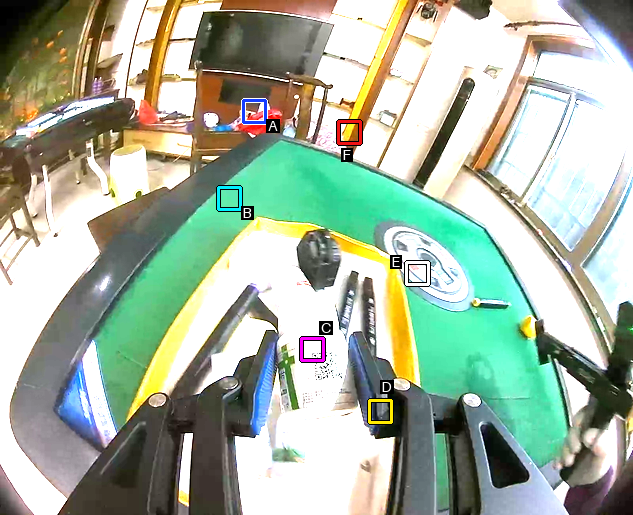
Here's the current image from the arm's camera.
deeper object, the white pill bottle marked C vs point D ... the white pill bottle marked C
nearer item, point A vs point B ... point B
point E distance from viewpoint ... 365 mm
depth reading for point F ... 1930 mm
